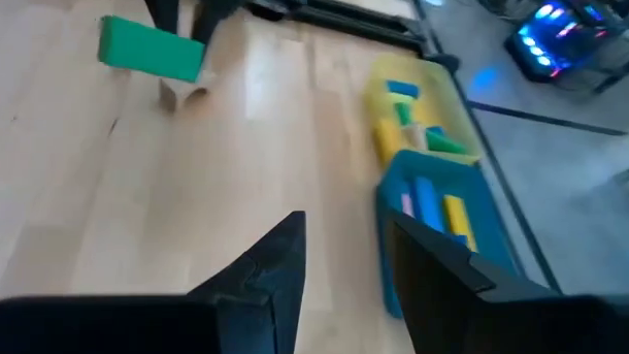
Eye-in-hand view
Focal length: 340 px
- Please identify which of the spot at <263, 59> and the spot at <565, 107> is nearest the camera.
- The spot at <263, 59>
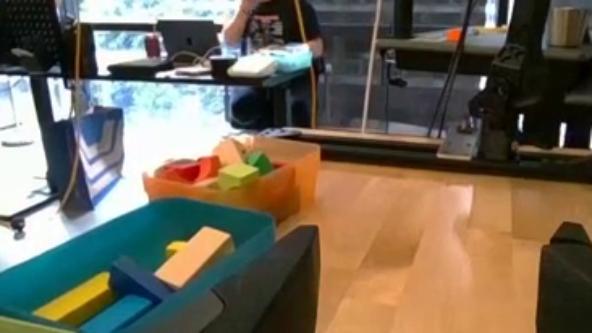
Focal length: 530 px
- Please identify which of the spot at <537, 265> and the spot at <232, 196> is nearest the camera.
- The spot at <537, 265>
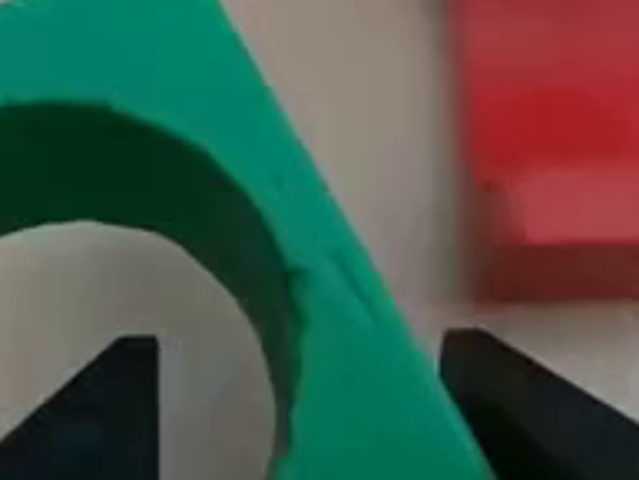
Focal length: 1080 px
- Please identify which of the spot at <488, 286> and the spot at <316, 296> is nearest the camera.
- The spot at <316, 296>
